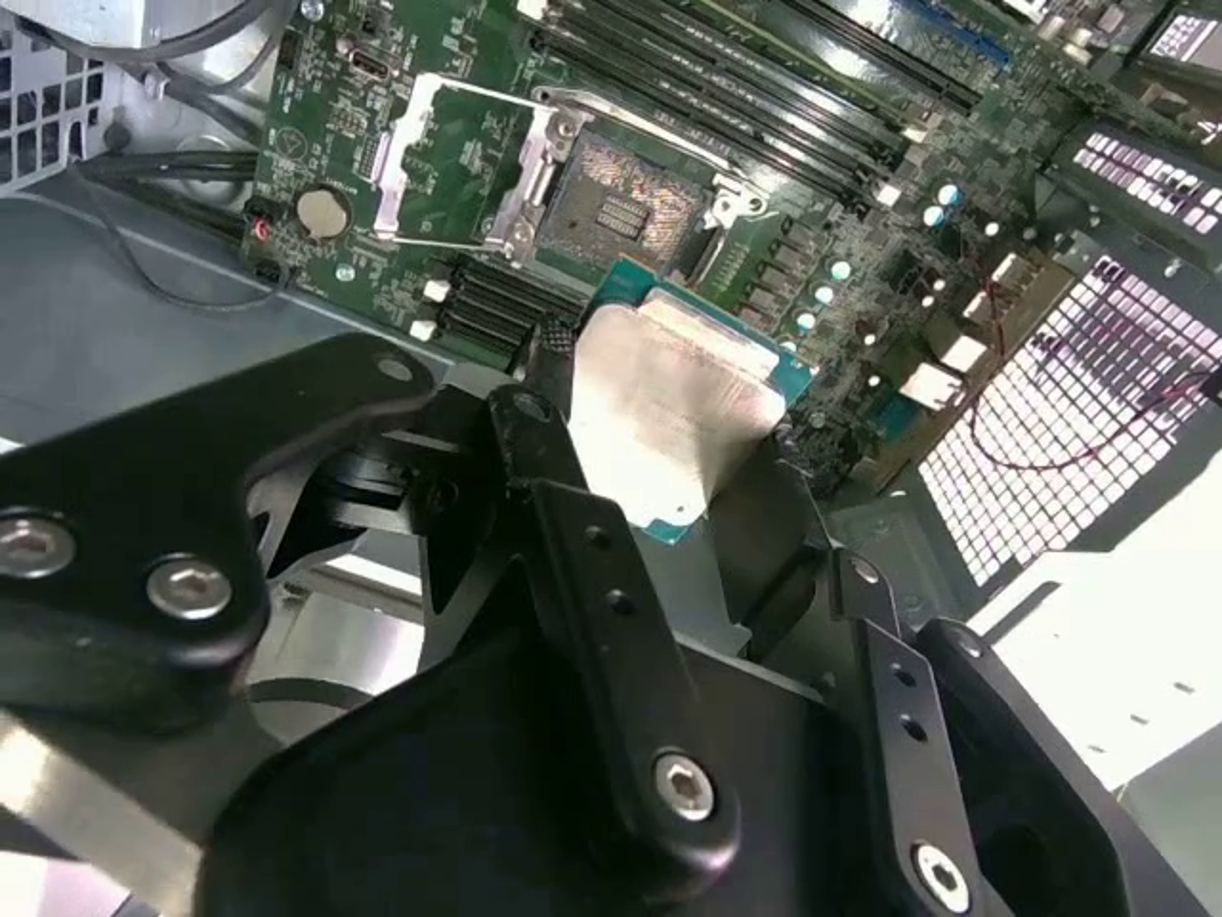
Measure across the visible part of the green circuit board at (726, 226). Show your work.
Real size ≈ 31.6 cm
Edges: (251, 226), (1030, 226)
Size in pixels = 1030 − 251 = 779 px
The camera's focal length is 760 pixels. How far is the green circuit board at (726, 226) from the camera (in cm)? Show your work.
Distance = focal length × real size ÷ size in pixels = 760 × 31.6 ÷ 779 = 30.8 cm
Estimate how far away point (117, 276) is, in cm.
29.2
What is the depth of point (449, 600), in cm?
10.2
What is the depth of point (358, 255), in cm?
32.6
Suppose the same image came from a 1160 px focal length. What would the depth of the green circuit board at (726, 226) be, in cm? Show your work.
Distance = focal length × real size ÷ size in pixels = 1160 × 31.6 ÷ 779 = 47.1 cm
